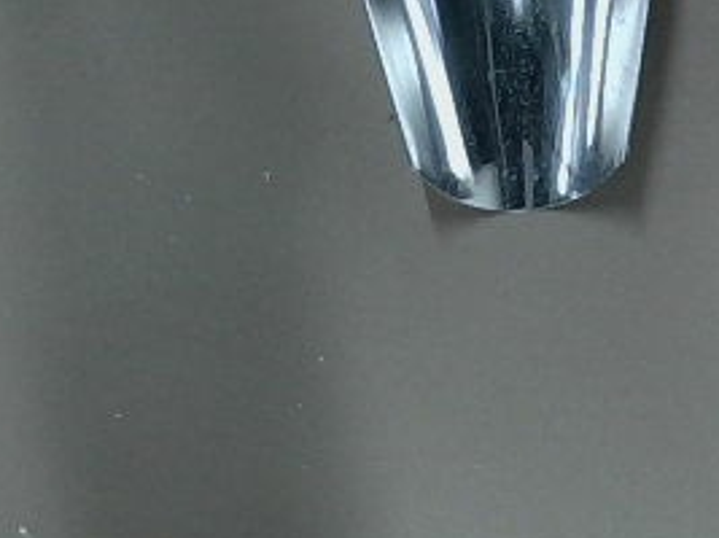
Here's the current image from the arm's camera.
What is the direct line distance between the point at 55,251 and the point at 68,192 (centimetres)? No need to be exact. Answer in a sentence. A string stretched from the point at 55,251 to the point at 68,192 would measure 2 cm.
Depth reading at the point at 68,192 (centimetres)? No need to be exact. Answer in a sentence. In this image, the depth of the point at 68,192 is roughly 43 cm.
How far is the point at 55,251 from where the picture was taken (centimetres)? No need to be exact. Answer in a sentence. Looking through the camera, the point at 55,251 is about 43 cm away.
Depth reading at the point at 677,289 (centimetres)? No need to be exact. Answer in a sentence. Relative to the camera, the point at 677,289 sits at a depth of 40 cm.
